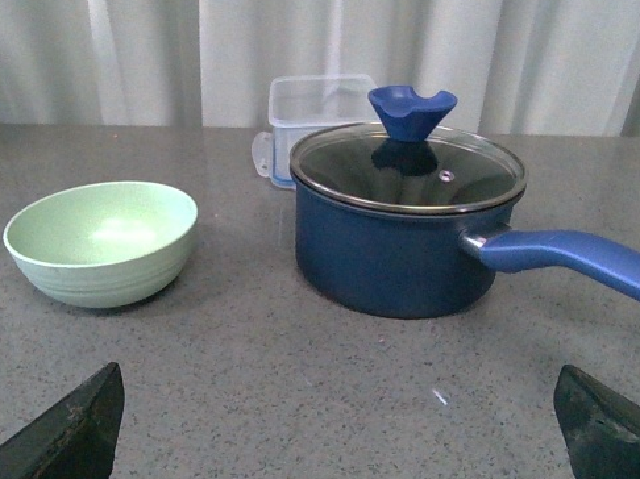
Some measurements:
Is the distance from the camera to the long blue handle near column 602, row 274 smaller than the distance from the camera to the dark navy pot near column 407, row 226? Yep.
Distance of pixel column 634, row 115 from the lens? I'd estimate 79.1 centimeters.
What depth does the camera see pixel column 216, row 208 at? Pixel column 216, row 208 sits about 52.3 centimeters away.
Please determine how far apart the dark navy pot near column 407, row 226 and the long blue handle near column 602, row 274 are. Straight line: 10.9 centimeters.
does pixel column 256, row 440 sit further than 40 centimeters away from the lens Nope.
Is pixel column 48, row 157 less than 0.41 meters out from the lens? Nope.
